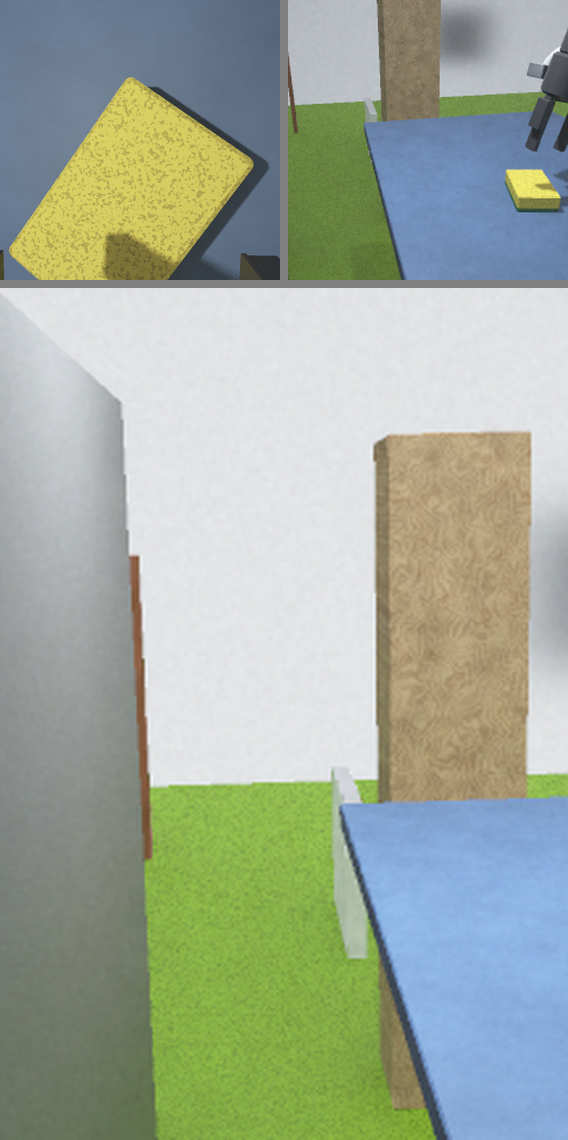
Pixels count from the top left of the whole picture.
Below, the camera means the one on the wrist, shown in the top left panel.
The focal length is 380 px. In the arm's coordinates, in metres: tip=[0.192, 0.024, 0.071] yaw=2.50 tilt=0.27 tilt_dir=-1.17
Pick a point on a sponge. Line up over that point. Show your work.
Sponge: pixel (131, 194)
Going straight down, the gripper lands at: (150, 234)
Gap right in the image ~ -0.009 m
Gap up in the image ~ 0.017 m
Image right, in the arm's axes = (cos(yaw), sin(yaw)) = (cos(2.50), sin(2.50)) = (-0.801, 0.598)
Image up, in the arm's axes = (-sin(yaw), cos(yaw)) = (-0.598, -0.801)
Move = gap right * image right + gap up * image up = -0.009 * (-0.801, 0.598) + 0.017 * (-0.598, -0.801) = (-0.003, -0.019) m
Target = tip + move = (0.192, 0.024) + (-0.003, -0.019) = (0.189, 0.005) m
Length of the move = sqrt((-0.003)**2 + (-0.019)**2) = 0.019 m
Lined up before the move (within 0.02 m)? 0.019 < 0.02, so yes
